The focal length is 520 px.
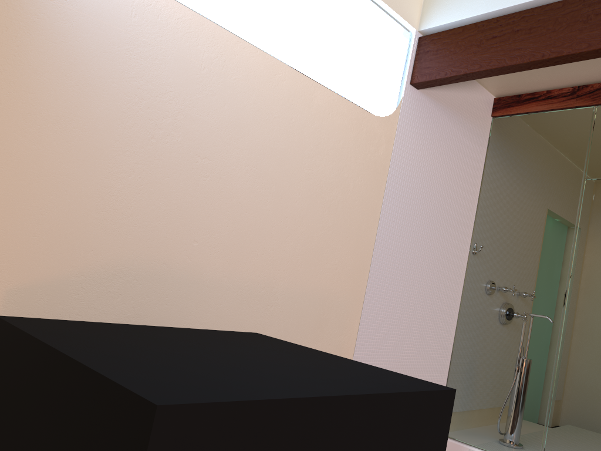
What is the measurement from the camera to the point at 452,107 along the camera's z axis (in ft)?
11.0

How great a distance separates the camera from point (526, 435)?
3160 millimetres

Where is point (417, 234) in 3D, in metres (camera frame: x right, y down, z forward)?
(0.71, -0.07, 3.16)

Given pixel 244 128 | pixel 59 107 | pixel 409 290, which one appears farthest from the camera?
pixel 409 290

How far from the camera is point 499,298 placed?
11.2 feet

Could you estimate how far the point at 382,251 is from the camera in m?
2.93

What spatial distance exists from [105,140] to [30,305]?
59 cm

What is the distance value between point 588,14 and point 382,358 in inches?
79.2

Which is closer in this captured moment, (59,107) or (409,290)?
(59,107)

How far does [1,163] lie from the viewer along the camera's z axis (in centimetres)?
156

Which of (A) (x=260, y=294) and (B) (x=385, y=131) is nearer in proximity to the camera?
(A) (x=260, y=294)

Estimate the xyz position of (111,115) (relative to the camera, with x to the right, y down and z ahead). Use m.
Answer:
(-0.65, -0.45, 1.80)

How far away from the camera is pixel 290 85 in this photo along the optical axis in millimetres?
2373

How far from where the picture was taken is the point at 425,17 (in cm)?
304

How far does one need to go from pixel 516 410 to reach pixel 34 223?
9.53 ft

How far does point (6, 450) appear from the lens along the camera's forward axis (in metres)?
1.08

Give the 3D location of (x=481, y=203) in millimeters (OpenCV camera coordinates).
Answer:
(1267, -300, 3639)

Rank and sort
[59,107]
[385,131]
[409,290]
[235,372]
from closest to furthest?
[235,372]
[59,107]
[385,131]
[409,290]

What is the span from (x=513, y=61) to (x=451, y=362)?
198cm

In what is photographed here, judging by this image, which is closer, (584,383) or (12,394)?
(12,394)

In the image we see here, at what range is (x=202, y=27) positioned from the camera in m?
2.04

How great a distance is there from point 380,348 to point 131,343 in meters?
2.00

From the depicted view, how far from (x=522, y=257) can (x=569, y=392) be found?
857 millimetres
